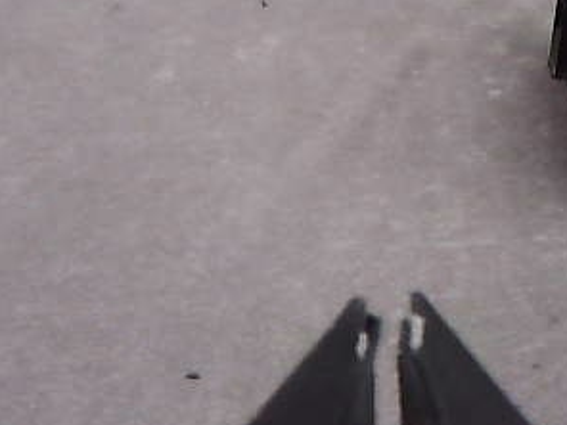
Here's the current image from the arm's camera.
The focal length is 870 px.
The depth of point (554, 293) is 28.0 cm.
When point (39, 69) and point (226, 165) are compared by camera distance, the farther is point (39, 69).
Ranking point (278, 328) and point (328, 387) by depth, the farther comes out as point (278, 328).
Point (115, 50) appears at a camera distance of 42.2 cm.
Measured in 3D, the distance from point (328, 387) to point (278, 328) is 17.9 cm.
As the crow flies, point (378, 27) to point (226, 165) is 13.0 cm.
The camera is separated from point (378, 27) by 42.6 cm.
